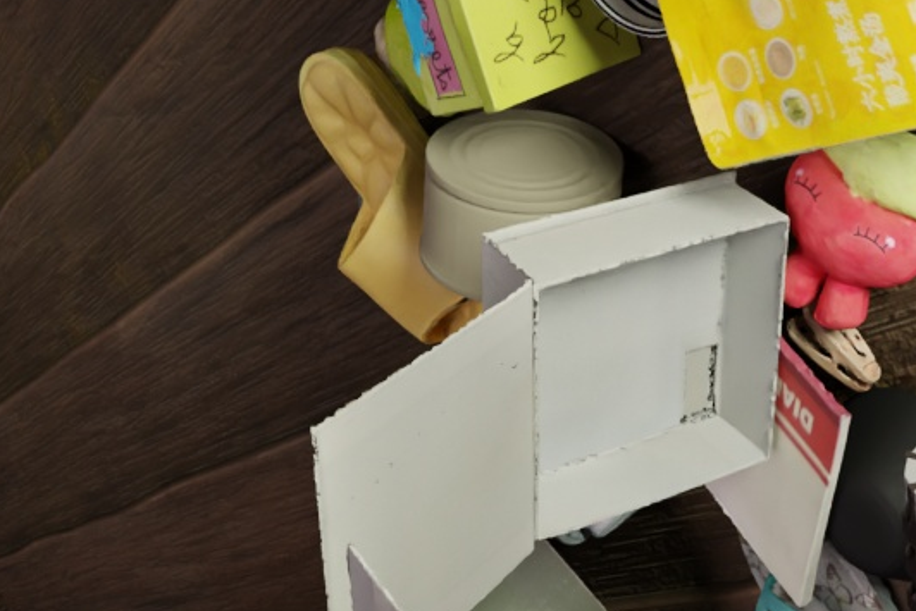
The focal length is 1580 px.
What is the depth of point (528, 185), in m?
0.960
